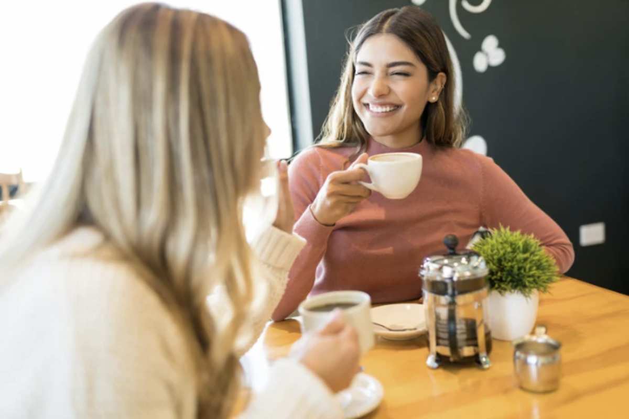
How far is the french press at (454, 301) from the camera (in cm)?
111.8
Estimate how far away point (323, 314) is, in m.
0.917
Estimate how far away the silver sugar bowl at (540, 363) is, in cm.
101.2
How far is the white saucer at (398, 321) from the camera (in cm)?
135.8
